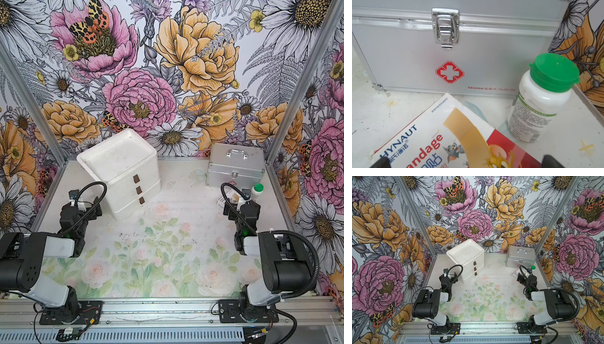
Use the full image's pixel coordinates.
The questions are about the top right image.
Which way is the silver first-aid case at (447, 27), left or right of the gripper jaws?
Confirmed: left.

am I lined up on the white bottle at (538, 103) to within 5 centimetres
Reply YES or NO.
NO

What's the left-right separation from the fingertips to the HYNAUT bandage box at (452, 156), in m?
0.014 metres left to line up with the HYNAUT bandage box at (452, 156).

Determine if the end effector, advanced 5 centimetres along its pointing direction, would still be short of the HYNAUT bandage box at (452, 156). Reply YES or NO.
NO

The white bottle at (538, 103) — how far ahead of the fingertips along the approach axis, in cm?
It's 6.2 centimetres.

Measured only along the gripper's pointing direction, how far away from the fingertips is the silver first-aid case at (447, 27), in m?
Roughly 0.110 metres ahead of the tips.

